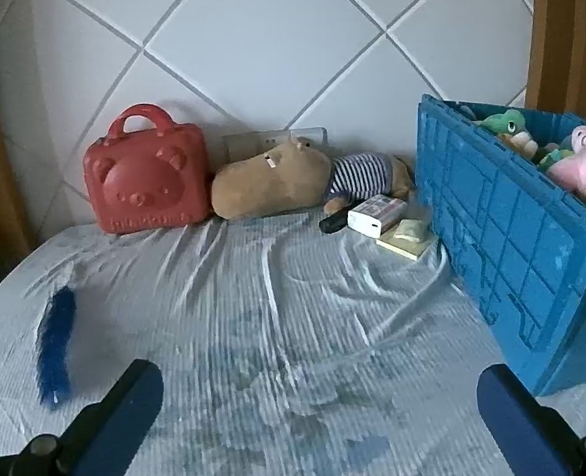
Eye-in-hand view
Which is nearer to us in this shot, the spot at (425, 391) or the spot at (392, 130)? the spot at (425, 391)
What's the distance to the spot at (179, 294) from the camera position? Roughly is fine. 69 centimeters
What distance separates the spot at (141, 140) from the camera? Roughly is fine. 79 centimeters
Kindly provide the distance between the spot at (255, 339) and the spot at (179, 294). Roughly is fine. 19 centimeters
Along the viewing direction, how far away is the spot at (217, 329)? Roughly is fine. 61 centimeters
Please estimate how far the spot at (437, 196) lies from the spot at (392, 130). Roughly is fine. 37 centimeters
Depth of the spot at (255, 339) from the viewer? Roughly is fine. 59 centimeters
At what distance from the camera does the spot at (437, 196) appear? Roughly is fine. 67 centimeters
